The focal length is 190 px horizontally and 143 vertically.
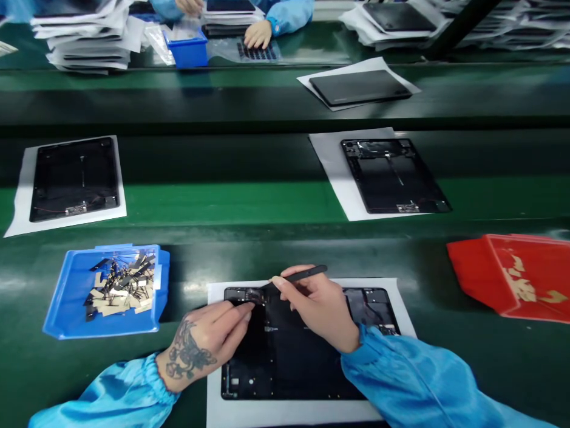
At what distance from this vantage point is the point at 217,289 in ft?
0.910

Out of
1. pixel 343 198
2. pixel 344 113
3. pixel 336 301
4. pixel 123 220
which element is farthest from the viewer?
pixel 344 113

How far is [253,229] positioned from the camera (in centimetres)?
33.9

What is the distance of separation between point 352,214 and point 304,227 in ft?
0.338

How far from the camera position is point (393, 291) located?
0.343 metres

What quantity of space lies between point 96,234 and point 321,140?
1.725 ft

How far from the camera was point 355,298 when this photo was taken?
325mm

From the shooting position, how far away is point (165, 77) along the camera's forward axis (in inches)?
20.43

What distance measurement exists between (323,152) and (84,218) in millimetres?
516

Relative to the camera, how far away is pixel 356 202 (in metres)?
0.421

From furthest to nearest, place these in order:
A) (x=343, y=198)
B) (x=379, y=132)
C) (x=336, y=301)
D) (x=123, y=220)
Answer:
(x=379, y=132) → (x=343, y=198) → (x=123, y=220) → (x=336, y=301)

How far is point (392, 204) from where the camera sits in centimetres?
43.5

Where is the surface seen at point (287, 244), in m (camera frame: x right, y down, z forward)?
(0.002, 0.069, 0.341)

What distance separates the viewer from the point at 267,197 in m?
0.383

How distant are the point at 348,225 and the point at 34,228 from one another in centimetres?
57.2

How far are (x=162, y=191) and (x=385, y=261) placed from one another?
43.7 cm

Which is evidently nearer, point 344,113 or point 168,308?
point 168,308

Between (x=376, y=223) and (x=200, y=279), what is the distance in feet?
1.091

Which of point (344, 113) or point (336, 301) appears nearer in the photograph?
point (336, 301)

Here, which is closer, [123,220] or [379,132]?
[123,220]

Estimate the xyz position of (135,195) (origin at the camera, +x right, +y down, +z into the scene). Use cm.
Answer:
(-29.6, -4.9, 32.3)

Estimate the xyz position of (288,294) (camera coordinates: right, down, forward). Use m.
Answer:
(0.002, 0.135, 0.256)

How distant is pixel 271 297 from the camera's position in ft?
0.956
